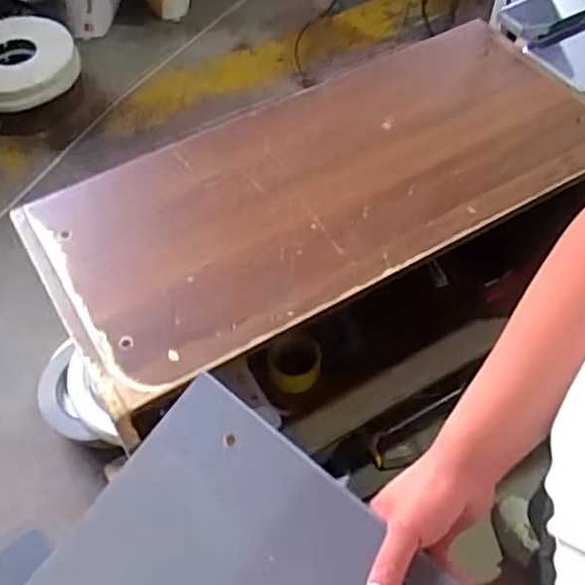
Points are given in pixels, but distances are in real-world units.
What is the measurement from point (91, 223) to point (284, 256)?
255 millimetres

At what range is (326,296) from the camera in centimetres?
82.3

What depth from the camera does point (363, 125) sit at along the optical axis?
0.99 meters

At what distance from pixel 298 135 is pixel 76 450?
1.07 metres

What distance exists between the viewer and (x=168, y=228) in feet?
2.91

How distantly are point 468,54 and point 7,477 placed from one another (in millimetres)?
1346

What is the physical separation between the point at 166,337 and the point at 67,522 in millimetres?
643

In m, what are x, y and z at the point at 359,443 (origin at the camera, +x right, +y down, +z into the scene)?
(0.149, 0.337, 1.566)

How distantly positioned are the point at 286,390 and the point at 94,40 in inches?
71.54

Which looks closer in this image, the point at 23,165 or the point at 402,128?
the point at 402,128

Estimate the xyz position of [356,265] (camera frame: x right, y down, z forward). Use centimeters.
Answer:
(7.8, -3.3, 85.4)

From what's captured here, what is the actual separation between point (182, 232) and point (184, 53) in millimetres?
2022

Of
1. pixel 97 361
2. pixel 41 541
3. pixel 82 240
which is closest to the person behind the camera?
pixel 97 361

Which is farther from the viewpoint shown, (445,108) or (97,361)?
(445,108)

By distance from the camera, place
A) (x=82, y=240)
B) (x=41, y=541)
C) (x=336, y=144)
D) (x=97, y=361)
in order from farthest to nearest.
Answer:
(x=41, y=541) > (x=336, y=144) > (x=82, y=240) > (x=97, y=361)

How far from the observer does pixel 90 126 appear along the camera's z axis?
2432 mm

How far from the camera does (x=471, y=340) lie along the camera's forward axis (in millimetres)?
1273

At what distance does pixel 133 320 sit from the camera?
2.615 ft

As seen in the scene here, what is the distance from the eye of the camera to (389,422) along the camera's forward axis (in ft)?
5.17

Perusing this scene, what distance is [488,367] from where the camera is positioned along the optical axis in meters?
0.58

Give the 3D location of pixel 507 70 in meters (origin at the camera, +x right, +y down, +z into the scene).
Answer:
(0.329, -0.340, 1.070)

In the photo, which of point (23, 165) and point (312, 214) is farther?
point (23, 165)

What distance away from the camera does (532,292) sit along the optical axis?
0.56 m
